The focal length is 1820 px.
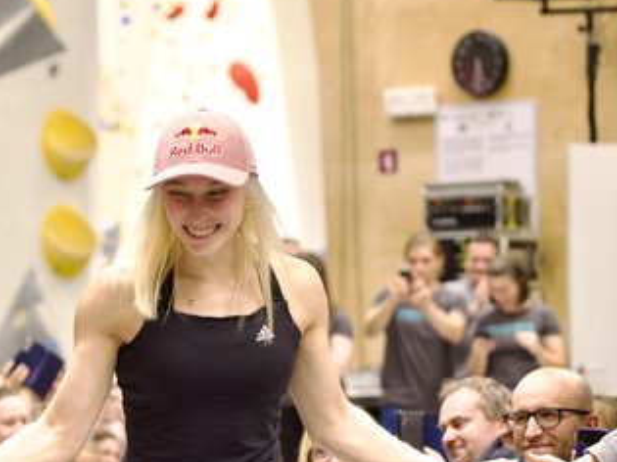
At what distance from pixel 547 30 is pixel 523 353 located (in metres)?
3.52

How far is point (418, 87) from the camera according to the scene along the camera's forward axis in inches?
499

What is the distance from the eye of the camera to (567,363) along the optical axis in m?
10.1

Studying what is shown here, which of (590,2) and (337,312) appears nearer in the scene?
(337,312)

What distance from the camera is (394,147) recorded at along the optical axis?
1284 cm

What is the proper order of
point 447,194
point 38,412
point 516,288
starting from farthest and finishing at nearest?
point 447,194, point 516,288, point 38,412

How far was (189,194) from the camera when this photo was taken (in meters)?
3.63

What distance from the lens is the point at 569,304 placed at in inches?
436

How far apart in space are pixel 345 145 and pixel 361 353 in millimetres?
1499

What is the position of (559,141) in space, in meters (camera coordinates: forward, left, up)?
(12.12, -1.65, 0.59)

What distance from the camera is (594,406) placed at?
5.74 m

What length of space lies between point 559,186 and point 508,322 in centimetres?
290

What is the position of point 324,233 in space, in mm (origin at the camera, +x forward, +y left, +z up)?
(13203, -113, -21)

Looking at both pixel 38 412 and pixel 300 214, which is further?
pixel 300 214

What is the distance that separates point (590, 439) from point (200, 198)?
1.21 meters

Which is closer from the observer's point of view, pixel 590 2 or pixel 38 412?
pixel 38 412

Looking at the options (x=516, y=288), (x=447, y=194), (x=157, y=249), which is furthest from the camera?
(x=447, y=194)

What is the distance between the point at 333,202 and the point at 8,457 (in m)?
9.54

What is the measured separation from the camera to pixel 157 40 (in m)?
13.6

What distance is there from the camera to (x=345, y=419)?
12.5ft

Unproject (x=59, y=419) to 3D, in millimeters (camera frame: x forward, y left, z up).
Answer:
(3672, 506, -385)

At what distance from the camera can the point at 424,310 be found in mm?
9805

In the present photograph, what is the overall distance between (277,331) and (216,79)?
988 cm
